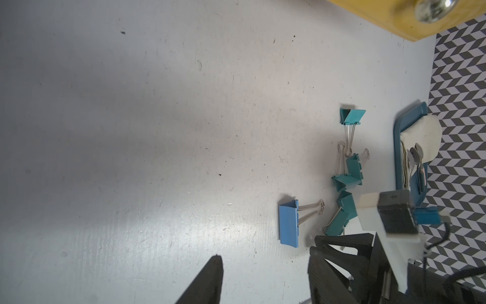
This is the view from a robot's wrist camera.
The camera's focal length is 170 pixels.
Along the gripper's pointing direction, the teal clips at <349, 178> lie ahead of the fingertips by 19.9 centimeters.
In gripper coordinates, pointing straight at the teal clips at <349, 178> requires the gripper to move down.
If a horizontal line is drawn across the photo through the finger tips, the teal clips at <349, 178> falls above it.
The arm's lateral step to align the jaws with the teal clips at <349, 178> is 16.5 centimeters right.
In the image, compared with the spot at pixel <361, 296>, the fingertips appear higher.
